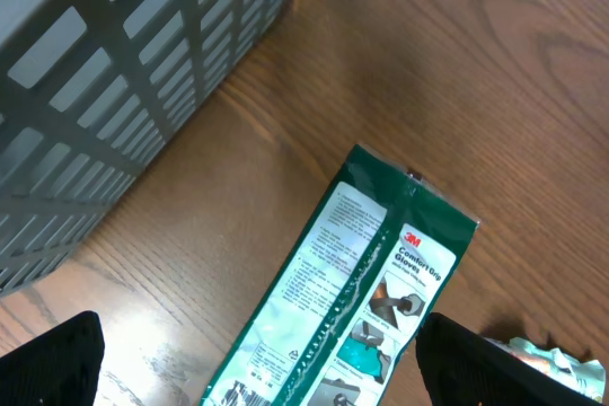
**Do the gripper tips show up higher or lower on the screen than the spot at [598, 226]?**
The gripper tips are lower in the frame.

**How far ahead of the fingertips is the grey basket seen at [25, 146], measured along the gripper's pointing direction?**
Still 5.0 centimeters.

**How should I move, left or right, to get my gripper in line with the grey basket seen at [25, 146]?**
Left, as far as I can tell.

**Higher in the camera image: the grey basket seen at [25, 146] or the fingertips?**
The grey basket seen at [25, 146] is higher in the camera image.

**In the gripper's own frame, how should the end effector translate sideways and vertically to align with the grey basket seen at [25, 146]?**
Move the gripper 7.9 centimeters left and 3.5 centimeters up.

